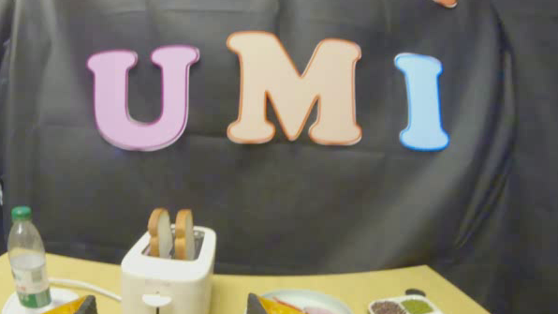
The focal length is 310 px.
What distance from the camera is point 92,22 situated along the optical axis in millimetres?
711

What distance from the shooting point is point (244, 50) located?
76.9 cm

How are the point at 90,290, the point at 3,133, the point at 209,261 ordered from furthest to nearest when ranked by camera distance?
1. the point at 3,133
2. the point at 90,290
3. the point at 209,261

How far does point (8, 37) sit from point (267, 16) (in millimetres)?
865

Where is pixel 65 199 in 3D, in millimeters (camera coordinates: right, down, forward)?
(-595, 133, 705)

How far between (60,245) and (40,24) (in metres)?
0.84

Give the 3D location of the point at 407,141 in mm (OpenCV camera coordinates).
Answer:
(377, -57, 832)

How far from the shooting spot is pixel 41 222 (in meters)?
0.69

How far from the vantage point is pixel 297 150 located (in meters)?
0.79

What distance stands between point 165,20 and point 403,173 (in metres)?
0.82

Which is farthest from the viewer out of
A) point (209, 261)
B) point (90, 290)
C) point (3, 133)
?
point (3, 133)

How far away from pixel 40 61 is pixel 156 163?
550 mm

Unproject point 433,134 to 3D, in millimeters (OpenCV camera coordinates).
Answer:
(478, -83, 843)

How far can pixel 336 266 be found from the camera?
0.81 m

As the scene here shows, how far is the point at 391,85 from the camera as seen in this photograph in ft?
2.71

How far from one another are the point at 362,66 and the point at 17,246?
926 mm

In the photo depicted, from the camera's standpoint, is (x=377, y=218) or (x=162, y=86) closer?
(x=162, y=86)

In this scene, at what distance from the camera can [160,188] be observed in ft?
2.44

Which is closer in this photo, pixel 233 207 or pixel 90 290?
pixel 90 290

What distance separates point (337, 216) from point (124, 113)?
64.8cm

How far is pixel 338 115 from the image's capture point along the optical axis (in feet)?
2.64

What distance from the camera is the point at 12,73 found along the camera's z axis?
2.119 feet
